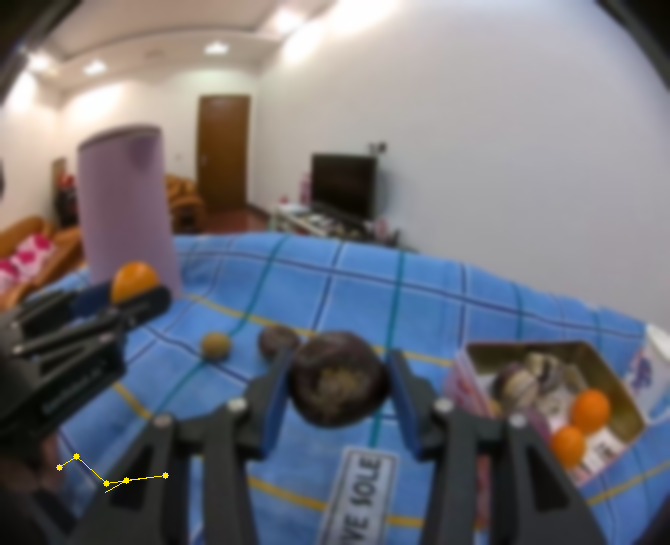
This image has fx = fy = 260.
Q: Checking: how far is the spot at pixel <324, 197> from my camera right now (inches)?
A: 80.0 inches
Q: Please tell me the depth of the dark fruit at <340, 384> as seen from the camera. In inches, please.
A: 3.9 inches
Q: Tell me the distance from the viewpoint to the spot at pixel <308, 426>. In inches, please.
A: 6.6 inches
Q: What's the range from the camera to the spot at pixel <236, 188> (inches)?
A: 156.2 inches
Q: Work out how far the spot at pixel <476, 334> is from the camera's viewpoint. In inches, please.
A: 10.0 inches
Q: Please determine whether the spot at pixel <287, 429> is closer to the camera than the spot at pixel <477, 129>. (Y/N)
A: Y
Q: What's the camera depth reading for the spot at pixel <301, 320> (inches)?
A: 10.7 inches
